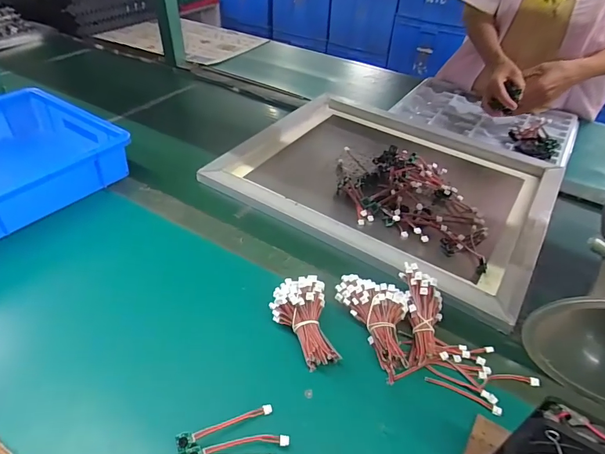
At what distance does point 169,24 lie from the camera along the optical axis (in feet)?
3.313

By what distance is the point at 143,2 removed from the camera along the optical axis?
1.343 meters

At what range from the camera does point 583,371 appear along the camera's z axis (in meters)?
0.415

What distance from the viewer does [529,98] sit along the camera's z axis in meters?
0.775

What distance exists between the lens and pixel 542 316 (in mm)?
381

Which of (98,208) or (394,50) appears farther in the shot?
(394,50)

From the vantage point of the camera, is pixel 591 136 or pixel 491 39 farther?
pixel 591 136

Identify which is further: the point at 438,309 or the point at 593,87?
the point at 593,87

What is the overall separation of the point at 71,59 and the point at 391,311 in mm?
1158

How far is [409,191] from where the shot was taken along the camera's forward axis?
67.1 centimetres

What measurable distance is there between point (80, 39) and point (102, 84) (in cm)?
27.9

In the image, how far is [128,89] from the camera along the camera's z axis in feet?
3.466

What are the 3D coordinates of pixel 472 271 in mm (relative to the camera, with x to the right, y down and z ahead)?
(240, 63, 561)

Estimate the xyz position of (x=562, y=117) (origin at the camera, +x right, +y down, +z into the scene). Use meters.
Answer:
(0.596, -0.251, 0.911)

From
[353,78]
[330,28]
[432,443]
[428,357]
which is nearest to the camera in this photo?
[432,443]

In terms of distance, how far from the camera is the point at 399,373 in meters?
0.420

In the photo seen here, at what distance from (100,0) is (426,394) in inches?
55.69

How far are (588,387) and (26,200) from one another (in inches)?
28.07

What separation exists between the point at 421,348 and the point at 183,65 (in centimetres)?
95.7

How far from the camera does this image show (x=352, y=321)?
1.496ft

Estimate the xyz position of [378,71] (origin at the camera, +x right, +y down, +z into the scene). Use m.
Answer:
(0.211, -0.430, 1.099)

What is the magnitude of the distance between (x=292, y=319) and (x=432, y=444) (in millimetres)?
180

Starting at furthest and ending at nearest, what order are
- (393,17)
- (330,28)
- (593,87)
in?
1. (330,28)
2. (393,17)
3. (593,87)
